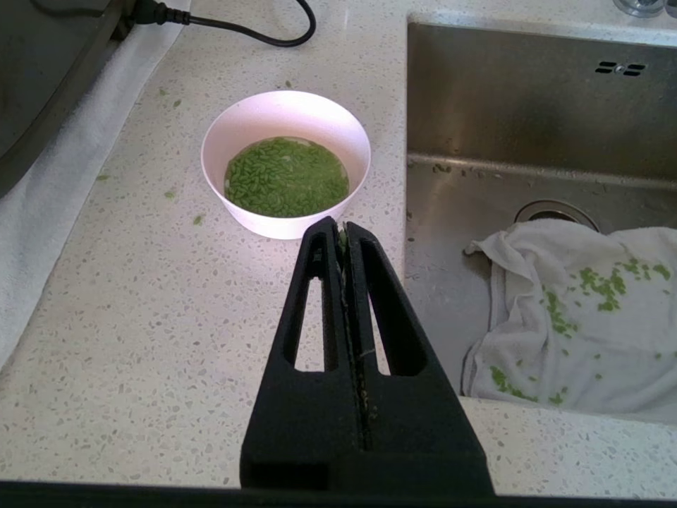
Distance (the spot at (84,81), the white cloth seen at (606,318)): 20.7 inches
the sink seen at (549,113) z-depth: 21.1 inches
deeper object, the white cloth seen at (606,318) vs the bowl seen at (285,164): The white cloth
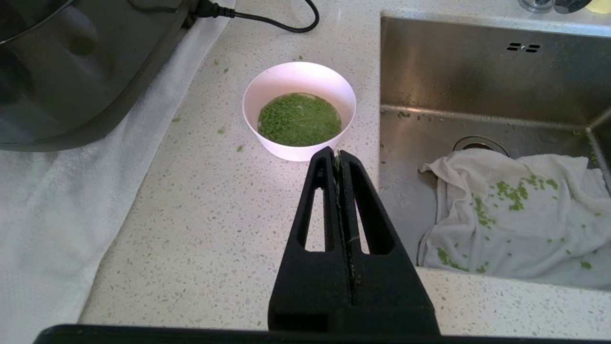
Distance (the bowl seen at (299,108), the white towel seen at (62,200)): 9.9 inches
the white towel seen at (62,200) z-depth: 11.6 inches
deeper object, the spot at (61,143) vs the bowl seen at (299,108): The bowl seen at (299,108)
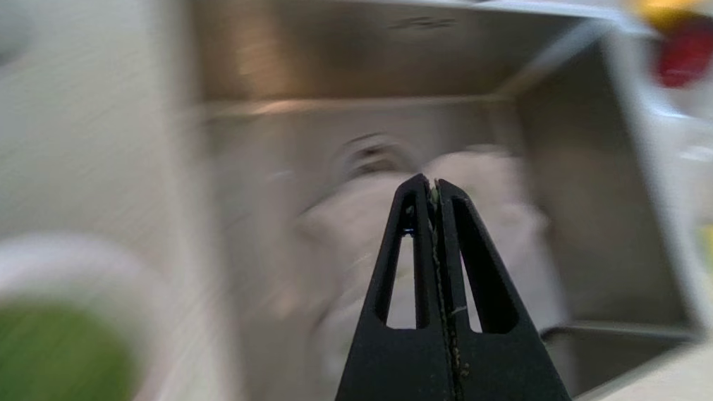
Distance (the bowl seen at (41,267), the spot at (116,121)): 3.9 inches
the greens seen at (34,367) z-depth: 9.7 inches
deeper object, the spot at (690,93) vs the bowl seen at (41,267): The spot at (690,93)
